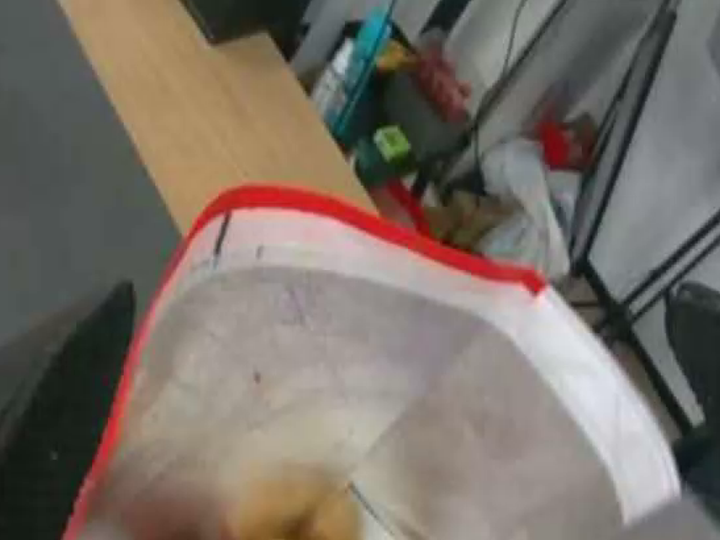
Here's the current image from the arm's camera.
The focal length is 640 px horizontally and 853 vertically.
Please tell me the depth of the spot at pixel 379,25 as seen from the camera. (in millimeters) 1051 millimeters
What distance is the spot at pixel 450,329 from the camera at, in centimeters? 29 centimeters
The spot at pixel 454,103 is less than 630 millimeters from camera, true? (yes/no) No
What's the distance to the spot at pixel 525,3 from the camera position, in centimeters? 171 centimeters
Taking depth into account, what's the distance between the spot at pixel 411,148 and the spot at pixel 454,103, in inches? 5 inches
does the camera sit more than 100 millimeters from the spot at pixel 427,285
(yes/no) Yes
